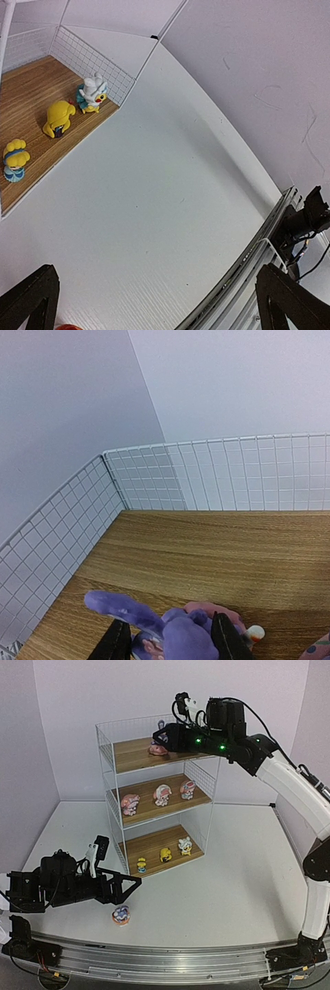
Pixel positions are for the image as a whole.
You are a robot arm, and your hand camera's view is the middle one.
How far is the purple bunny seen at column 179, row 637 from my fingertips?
1.7 cm

